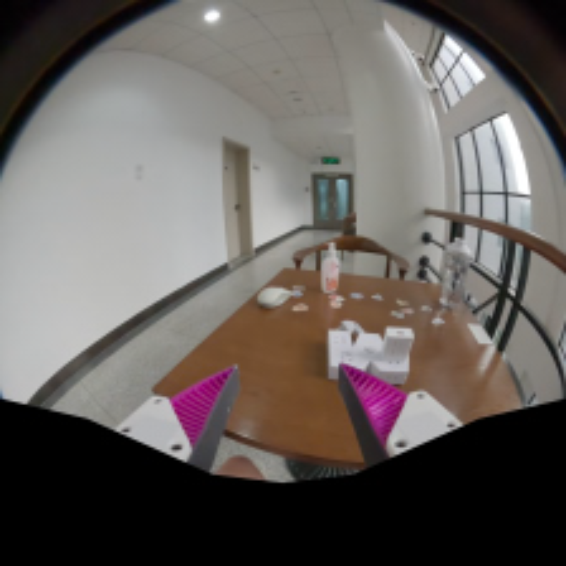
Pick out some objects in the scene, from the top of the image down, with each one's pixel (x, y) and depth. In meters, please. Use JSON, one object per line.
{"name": "wooden chair", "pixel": [355, 243], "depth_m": 1.285}
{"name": "clear plastic bottle", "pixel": [458, 258], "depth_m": 0.459}
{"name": "pink lotion bottle", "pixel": [329, 274], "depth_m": 0.640}
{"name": "white computer mouse", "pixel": [269, 296], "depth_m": 0.582}
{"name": "white box", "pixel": [397, 342], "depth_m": 0.307}
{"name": "white box", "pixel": [339, 342], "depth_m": 0.383}
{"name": "white box", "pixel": [385, 370], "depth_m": 0.300}

